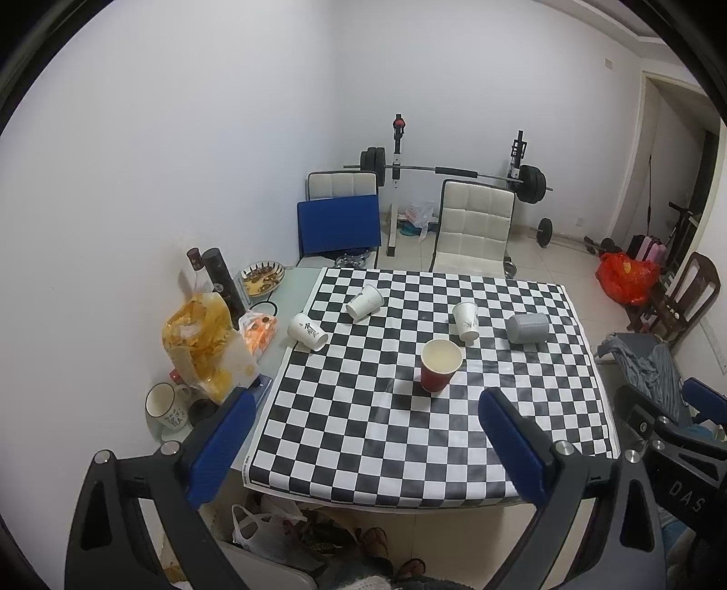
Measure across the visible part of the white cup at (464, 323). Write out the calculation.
Physical span ≈ 10.8 cm
Edges: (464, 302), (464, 342)
Apparent span = 342 - 302 = 40 px
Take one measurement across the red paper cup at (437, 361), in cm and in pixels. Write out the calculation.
Physical span ≈ 12.0 cm
Edges: (421, 385), (452, 341)
Apparent span = √((452 - 421)² + (385 - 341)²) = 54 px
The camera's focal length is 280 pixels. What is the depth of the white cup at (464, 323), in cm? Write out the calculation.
Distance from the camera = focal length × physical span / apparent span = 280 × 10.8 / 40 = 75.6 cm
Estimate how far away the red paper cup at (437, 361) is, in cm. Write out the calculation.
Distance from the camera = focal length × physical span / apparent span = 280 × 12.0 / 54 = 62.2 cm
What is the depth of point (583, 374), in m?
0.614
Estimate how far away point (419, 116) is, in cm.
195.7
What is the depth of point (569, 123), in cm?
166.3
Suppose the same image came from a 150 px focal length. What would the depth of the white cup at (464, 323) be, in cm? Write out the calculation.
Distance from the camera = focal length × physical span / apparent span = 150 × 10.8 / 40 = 40.5 cm
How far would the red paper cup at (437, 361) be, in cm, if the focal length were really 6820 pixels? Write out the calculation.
Distance from the camera = focal length × physical span / apparent span = 6820 × 12.0 / 54 = 1515.6 cm
